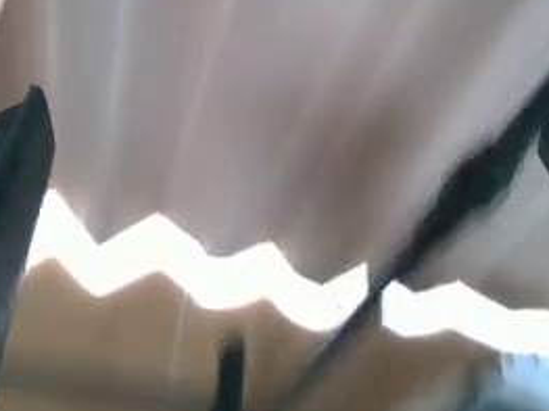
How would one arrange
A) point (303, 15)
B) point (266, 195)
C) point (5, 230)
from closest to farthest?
point (5, 230) → point (303, 15) → point (266, 195)

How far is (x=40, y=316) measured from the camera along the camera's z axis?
3.426ft

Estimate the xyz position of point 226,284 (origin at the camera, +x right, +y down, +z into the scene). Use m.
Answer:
(-0.080, 0.131, 1.146)

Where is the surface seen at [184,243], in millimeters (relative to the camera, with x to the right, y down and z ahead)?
(-141, 58, 1074)

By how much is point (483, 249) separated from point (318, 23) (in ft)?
1.812

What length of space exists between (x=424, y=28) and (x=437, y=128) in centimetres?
15.8

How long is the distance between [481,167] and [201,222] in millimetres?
698

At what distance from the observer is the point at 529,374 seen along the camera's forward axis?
72.1 cm

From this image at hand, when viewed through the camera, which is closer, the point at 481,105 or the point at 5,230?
the point at 5,230

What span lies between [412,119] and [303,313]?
0.486 metres

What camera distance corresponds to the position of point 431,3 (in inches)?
25.00

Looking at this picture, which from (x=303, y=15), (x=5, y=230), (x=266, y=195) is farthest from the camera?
(x=266, y=195)

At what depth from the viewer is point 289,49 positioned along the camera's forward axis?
0.698m

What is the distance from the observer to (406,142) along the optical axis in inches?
32.23

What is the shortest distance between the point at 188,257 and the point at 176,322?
0.344 ft

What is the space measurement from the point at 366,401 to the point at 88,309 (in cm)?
46.8

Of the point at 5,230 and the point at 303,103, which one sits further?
the point at 303,103

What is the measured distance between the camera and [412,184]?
88.9 cm

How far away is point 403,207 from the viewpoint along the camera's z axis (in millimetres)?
937

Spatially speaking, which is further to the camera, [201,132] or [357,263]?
[357,263]

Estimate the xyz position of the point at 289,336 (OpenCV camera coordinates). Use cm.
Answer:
(2.5, 21.5, 113.4)

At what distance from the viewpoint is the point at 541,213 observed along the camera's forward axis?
3.131 feet

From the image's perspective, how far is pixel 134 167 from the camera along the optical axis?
89.7 centimetres
